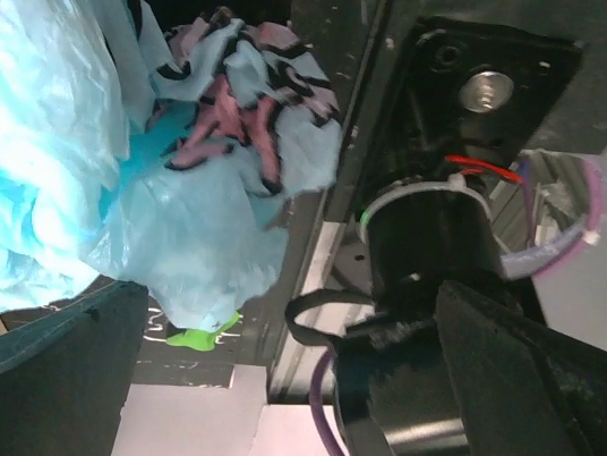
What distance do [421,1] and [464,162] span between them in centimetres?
8.9

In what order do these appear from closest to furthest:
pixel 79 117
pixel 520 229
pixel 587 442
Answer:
pixel 587 442, pixel 79 117, pixel 520 229

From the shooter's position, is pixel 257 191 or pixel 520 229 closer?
pixel 257 191

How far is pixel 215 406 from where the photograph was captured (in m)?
0.484

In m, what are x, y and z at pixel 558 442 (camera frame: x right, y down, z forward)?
(0.043, 0.036, 0.081)

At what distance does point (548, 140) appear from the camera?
23.1cm

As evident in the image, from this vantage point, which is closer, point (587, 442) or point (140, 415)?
point (587, 442)

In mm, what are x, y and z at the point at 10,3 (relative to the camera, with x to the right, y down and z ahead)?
(-62, -47, 102)

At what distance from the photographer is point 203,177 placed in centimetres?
13.1

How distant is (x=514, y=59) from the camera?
20.1cm

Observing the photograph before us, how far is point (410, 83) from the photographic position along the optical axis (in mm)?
208

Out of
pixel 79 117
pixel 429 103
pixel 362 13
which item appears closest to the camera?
pixel 79 117

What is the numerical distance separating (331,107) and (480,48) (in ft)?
0.292

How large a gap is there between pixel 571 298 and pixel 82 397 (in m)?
0.355

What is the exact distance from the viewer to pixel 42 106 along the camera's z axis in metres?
0.112

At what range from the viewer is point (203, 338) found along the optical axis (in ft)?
1.119

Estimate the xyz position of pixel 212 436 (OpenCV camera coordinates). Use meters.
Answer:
(-0.088, 0.200, 0.467)

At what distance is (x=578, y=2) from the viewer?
0.581 feet

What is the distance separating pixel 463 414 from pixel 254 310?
24.9 cm

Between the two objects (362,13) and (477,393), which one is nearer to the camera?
(477,393)

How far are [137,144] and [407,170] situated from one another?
14.0 centimetres

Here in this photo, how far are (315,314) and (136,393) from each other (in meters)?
0.223

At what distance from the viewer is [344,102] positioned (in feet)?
0.707
